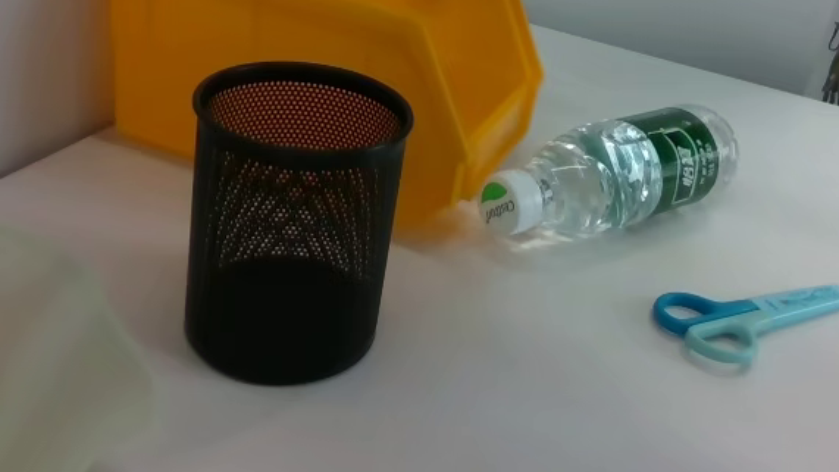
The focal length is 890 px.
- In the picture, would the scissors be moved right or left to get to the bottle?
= left
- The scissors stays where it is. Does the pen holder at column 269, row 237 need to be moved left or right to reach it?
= right
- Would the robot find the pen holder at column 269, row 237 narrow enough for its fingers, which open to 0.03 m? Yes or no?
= no
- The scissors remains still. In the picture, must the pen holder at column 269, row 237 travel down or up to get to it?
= down
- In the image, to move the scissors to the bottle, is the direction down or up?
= up
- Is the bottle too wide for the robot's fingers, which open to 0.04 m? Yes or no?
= yes
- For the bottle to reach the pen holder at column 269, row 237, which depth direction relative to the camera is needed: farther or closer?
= closer
